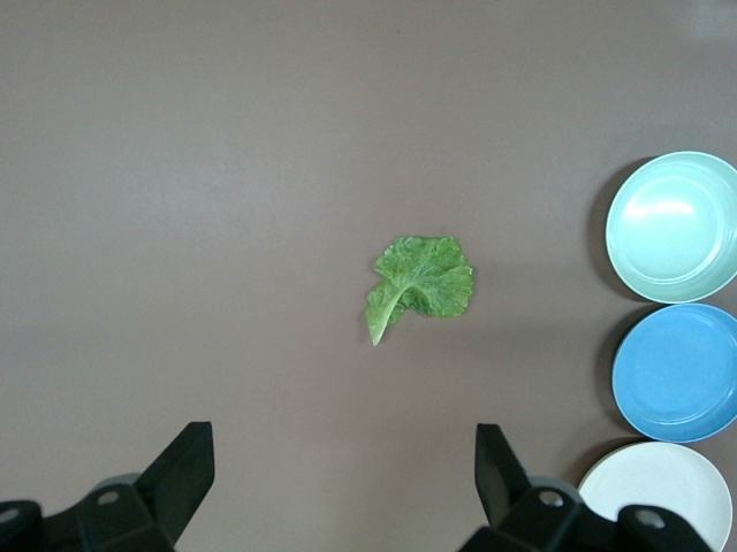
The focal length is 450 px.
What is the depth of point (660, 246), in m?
0.601
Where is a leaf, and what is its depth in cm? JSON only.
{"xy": [426, 270], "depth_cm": 59.5}
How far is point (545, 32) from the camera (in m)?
0.573
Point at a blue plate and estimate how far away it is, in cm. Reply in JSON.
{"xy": [674, 378], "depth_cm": 62.5}
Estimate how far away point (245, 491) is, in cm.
64.8
